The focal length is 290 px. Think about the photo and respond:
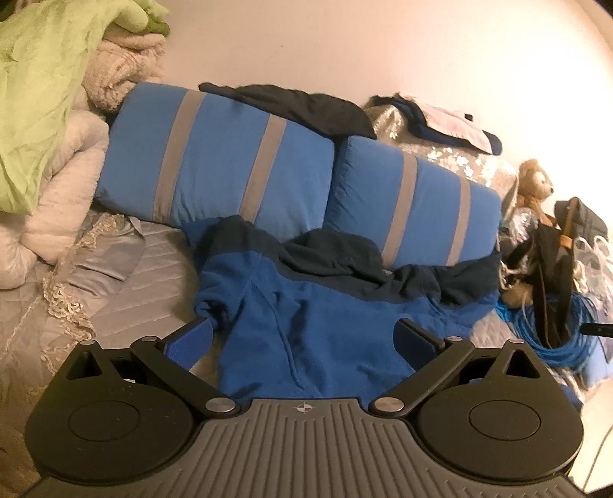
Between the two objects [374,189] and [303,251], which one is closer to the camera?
[303,251]

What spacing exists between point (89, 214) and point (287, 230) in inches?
18.62

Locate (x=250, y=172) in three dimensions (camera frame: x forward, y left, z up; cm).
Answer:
(59.0, 11.7, 17.9)

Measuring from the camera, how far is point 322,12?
693 mm

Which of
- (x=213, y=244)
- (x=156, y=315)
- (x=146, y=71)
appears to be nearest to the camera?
(x=156, y=315)

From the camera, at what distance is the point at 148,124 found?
49.7 centimetres

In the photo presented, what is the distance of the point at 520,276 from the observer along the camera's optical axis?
72.0cm

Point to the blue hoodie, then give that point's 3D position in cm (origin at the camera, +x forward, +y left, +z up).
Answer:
(326, 330), at (42.2, -3.3, -11.5)

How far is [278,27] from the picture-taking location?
2.338ft

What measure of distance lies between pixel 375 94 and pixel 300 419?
3.329 ft

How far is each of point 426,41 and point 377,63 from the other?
0.23 meters

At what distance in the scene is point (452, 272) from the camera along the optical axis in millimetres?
660

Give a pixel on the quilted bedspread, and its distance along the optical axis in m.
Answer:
(153,276), 0.454 m

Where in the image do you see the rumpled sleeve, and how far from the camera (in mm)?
(209, 303), 378 mm

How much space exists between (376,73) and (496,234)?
2.193 feet

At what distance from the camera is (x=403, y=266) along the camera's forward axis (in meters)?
0.66

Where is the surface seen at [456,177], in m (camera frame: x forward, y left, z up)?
(0.720, -0.442, 0.227)

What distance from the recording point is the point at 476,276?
0.63 metres

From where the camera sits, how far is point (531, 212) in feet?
2.55

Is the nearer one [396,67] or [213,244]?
[213,244]
